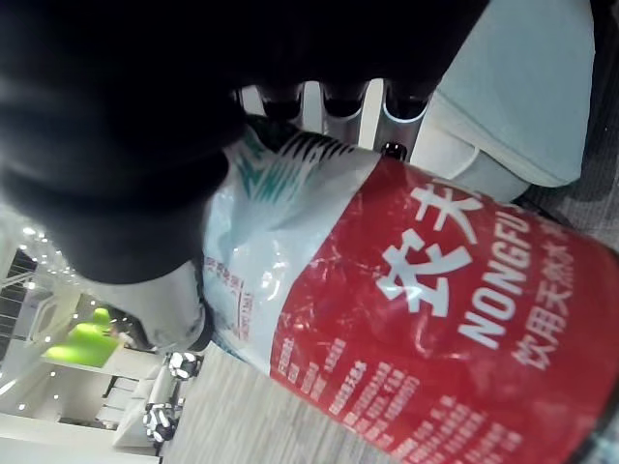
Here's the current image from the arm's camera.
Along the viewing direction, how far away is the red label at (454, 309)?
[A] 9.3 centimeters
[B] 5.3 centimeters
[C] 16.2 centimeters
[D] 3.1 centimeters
[B]

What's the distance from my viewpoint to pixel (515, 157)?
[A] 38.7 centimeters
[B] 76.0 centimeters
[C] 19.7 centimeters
[A]

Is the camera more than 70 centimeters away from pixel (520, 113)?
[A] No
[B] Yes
[A]

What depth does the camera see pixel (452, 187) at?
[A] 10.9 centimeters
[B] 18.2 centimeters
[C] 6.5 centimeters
[C]

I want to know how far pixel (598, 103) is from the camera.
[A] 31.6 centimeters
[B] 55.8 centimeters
[B]

